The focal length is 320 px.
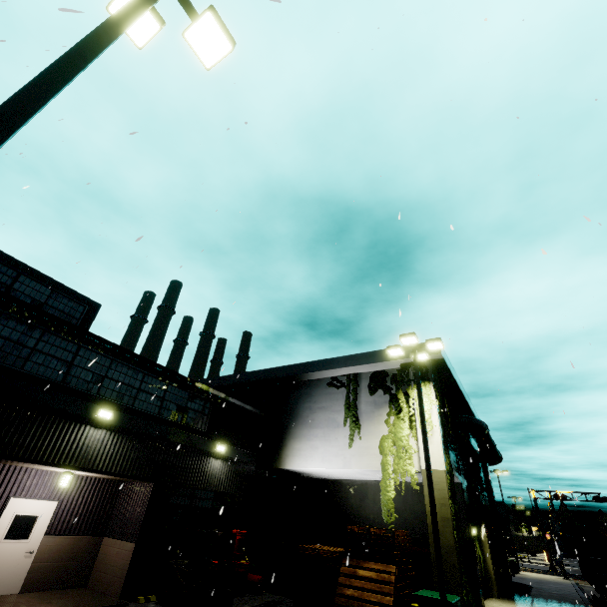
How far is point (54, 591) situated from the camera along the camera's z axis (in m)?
10.5

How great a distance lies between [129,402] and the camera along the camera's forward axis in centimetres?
1235

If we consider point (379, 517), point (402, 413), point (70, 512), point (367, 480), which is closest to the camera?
point (70, 512)

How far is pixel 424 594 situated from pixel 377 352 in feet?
31.7

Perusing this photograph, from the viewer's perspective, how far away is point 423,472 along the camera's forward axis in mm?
13577

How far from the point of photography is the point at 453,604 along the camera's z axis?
10011mm

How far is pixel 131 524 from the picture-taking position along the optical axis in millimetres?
11753

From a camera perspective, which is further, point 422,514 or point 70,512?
point 422,514

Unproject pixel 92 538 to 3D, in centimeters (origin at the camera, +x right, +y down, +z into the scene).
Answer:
(-794, 889, 1180)

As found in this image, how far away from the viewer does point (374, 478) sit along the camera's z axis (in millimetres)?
17937

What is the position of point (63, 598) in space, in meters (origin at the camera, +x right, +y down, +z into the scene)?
(-7.57, 9.35, 9.87)

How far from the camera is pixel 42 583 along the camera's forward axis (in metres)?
10.3

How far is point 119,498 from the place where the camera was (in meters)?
12.8

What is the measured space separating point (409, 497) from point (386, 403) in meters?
5.57

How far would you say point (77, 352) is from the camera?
442 inches

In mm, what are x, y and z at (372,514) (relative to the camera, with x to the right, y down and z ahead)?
(3880, 11853, 17670)

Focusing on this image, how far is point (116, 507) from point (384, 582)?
414 inches

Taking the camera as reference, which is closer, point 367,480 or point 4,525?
point 4,525

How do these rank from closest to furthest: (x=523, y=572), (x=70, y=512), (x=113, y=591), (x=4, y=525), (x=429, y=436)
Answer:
(x=4, y=525) → (x=113, y=591) → (x=70, y=512) → (x=429, y=436) → (x=523, y=572)

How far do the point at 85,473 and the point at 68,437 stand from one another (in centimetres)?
151

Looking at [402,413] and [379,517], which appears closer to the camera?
[402,413]

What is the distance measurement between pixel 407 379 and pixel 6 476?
16.1m

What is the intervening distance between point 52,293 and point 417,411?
1709cm
